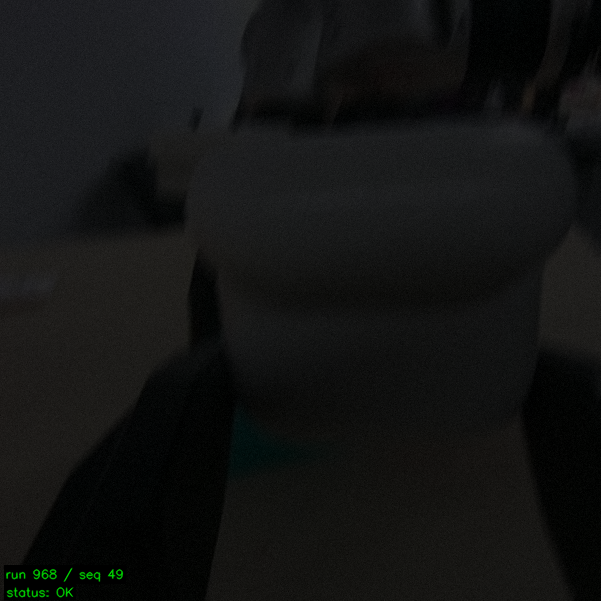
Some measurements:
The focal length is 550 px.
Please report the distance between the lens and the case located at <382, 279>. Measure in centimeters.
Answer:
Roughly 7.6cm
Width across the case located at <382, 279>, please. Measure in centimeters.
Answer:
Roughly 5.1cm
